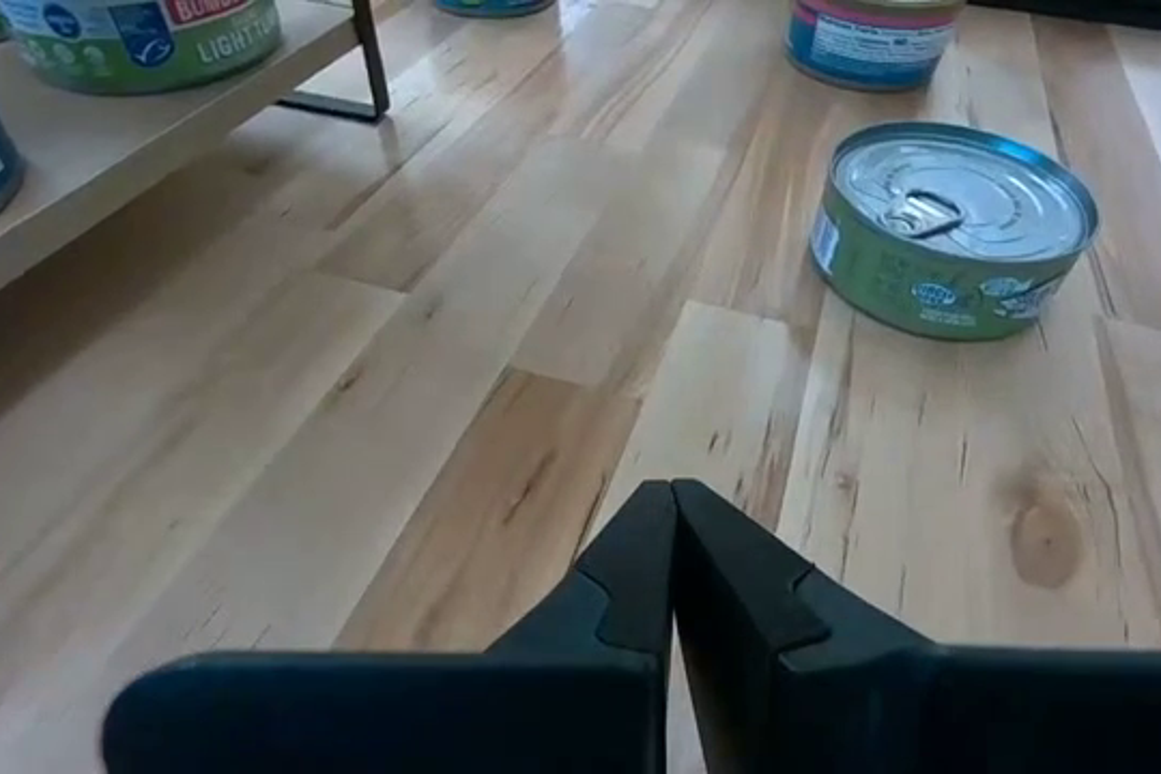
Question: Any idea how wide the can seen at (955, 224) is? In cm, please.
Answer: Around 7.5 centimeters, I'd say.

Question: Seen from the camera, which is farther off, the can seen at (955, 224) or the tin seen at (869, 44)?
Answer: The farther one is the tin.

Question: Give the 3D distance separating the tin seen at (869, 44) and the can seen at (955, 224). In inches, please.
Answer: Just about 6.4 inches.

